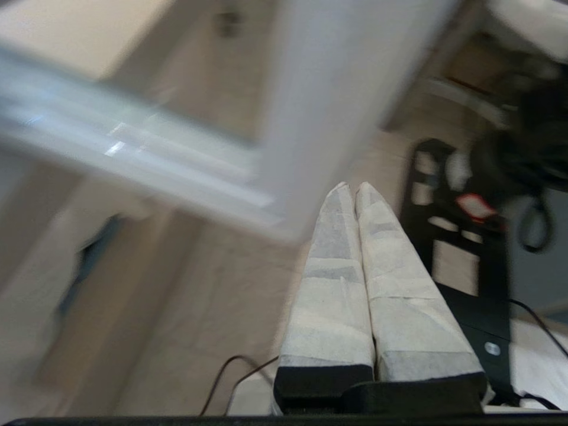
Tell me which of the surface at x=9, y=194 and the surface at x=81, y=304 is more distant from the lens.
A. the surface at x=81, y=304 B. the surface at x=9, y=194
A

How far off is the surface at x=179, y=356 from whoever took this picture?
A. 165.1 centimeters B. 80.8 centimeters C. 115.5 centimeters
C

Is the surface at x=215, y=313 set back farther from the camera than the surface at x=164, y=223?
A. No B. Yes
B

